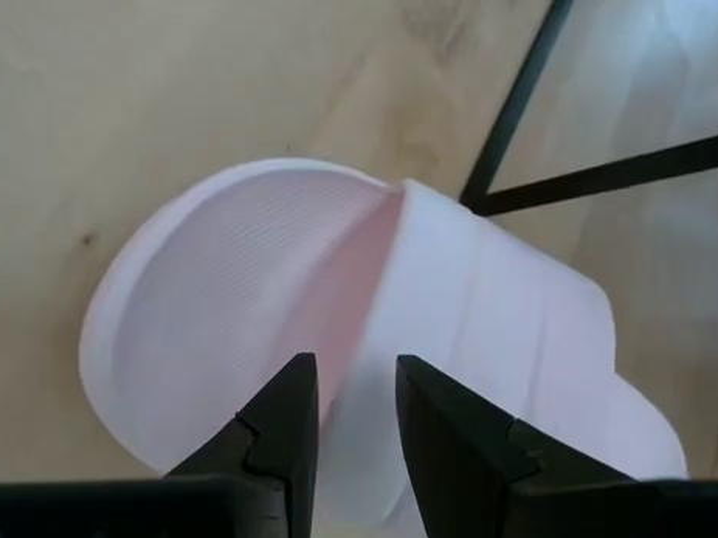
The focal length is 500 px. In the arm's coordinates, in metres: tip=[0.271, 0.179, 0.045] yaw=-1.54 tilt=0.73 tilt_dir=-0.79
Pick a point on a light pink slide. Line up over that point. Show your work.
Light pink slide: pixel (298, 258)
Going straight down, the gripper lands at: (262, 364)
Error right in the picture ≈ 0.001 m
Error up in the picture ≈ 0.029 m
Picture right, in the arm's axes = (cos(yaw), sin(yaw)) = (cos(-1.54), sin(-1.54)) = (0.031, -1.000)
Picture up, in the arm's axes = (-sin(yaw), cos(yaw)) = (1.000, 0.031)
Move = error right × picture right + error up × picture up = 0.001 × (0.031, -1.000) + 0.029 × (1.000, 0.031) = (0.029, 0.000) m
Goal = tip + move = (0.271, 0.179) + (0.029, 0.000) = (0.300, 0.179) m
Distance to move = √(0.029² + 0.000²) = 0.029 m
Lined up to begin with (within 0.02 m)? 0.029 ≥ 0.02, so no
